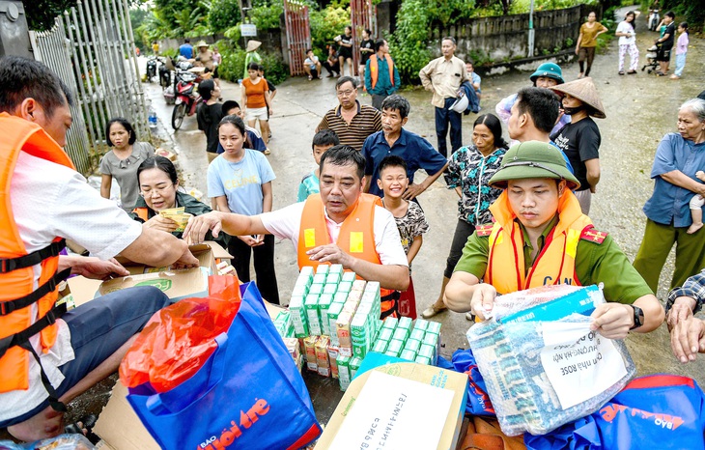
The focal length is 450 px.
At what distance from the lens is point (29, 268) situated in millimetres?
1507

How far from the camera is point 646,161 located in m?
7.05

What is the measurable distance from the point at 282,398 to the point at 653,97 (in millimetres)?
11541

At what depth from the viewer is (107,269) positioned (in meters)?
2.26

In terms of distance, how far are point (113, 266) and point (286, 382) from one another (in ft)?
4.19

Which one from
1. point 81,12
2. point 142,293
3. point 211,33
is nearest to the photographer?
point 142,293

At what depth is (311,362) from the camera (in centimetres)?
200

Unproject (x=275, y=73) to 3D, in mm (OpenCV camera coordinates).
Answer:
(-2690, -5295, 15828)

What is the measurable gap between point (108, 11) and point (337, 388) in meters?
8.14

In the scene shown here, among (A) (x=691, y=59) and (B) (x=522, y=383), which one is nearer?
(B) (x=522, y=383)

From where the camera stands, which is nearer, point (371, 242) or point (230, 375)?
point (230, 375)

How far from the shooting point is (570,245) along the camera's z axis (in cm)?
192

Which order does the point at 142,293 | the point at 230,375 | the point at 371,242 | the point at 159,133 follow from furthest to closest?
the point at 159,133 → the point at 371,242 → the point at 142,293 → the point at 230,375

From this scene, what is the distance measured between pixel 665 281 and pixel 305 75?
46.0 ft

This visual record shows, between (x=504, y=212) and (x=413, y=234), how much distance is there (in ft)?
5.12

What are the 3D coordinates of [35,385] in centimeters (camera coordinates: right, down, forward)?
(-108, 55, 154)

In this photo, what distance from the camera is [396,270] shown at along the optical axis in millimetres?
2551

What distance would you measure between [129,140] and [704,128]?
17.1 feet

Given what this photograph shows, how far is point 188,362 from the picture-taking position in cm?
134

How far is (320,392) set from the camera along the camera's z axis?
1.95 meters

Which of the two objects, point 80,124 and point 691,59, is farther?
point 691,59

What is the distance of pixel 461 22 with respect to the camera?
12.3 metres

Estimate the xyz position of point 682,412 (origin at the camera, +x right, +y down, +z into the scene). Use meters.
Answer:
(1.10, 0.63, 1.51)
